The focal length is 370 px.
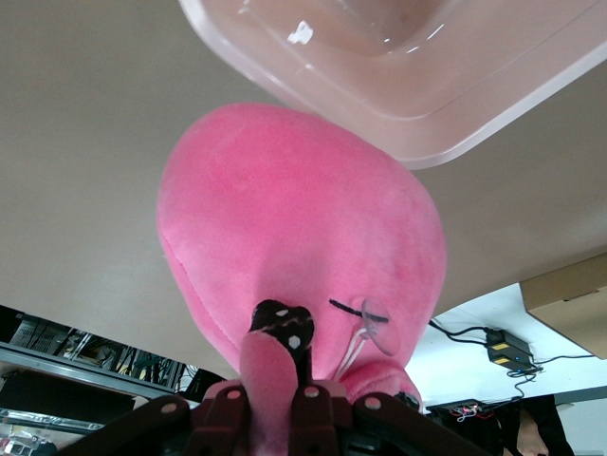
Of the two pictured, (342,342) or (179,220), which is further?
(179,220)

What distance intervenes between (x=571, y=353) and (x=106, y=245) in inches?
41.14

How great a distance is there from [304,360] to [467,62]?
0.902 feet

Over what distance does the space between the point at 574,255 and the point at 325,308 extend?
22.82 inches

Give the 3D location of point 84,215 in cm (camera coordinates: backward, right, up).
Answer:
(-61.1, -37.0, 2.4)

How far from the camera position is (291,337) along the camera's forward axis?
137mm

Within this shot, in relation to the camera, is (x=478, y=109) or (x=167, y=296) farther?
(x=167, y=296)

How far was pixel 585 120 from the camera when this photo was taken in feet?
1.299

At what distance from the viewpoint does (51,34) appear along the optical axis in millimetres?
378

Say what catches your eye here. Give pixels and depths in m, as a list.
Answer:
- toy [303, 228]: 0.185 m

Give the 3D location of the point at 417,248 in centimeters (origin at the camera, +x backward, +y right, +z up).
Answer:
(-20.3, 6.2, -1.0)

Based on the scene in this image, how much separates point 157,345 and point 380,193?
103.5 centimetres

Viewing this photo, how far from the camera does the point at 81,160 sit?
51.3 cm

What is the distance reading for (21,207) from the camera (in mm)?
611

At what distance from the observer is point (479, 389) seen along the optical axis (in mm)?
1105

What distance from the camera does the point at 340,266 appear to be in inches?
7.09

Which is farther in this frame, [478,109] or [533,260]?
[533,260]

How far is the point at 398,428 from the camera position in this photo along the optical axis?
0.318ft
